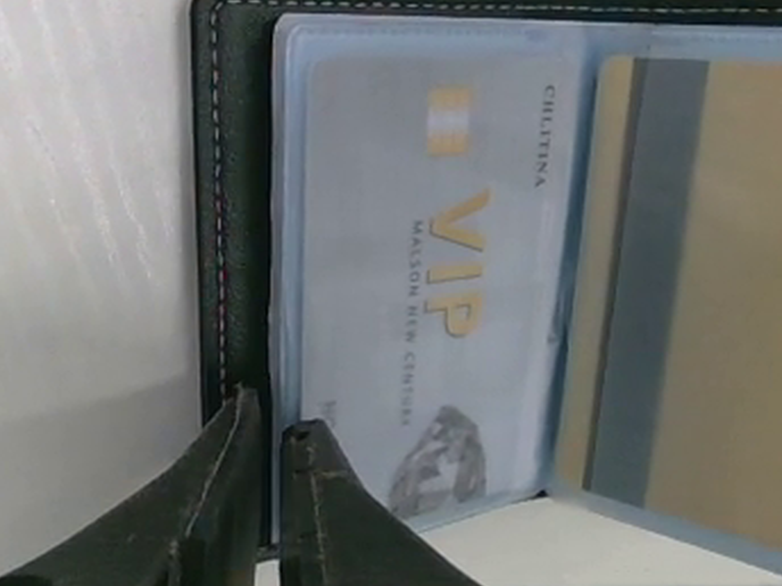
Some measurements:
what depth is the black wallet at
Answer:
I'd estimate 13.8 cm.
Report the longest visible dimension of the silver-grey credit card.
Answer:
8.6 cm or so.
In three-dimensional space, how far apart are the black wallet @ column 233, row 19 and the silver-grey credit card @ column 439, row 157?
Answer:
Best guess: 4.1 cm.
